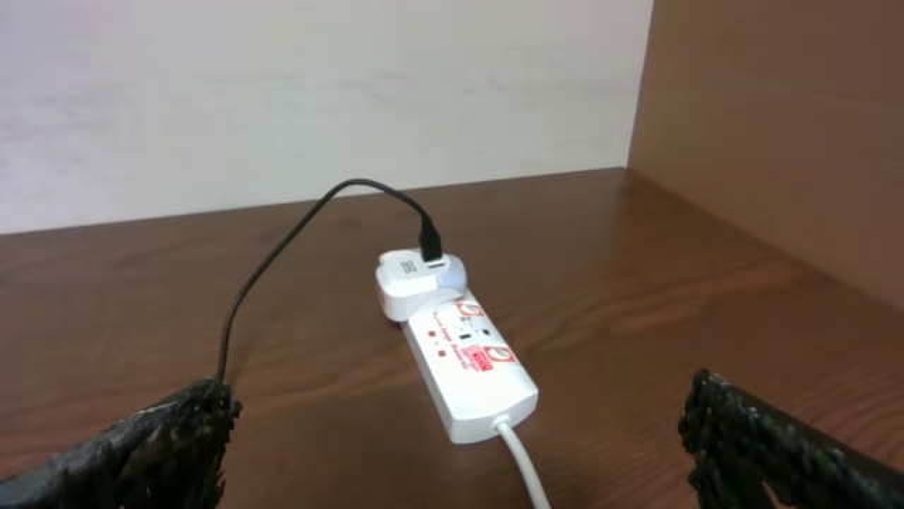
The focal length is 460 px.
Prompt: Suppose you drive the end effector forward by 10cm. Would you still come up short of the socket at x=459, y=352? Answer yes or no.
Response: Yes.

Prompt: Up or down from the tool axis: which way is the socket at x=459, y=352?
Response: Down.

